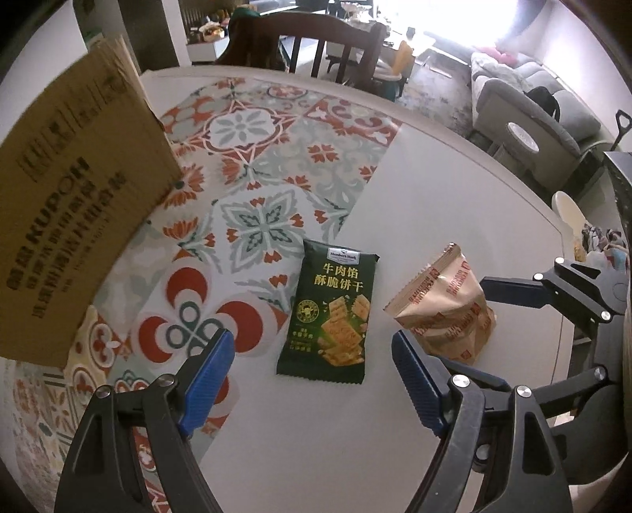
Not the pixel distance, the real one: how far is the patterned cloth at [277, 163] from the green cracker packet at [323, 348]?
About 15.6 cm.
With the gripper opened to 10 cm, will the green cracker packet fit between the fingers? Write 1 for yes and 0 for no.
1
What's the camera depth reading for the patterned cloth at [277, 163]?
About 19.7 cm.
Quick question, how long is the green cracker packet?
About 8.5 cm.
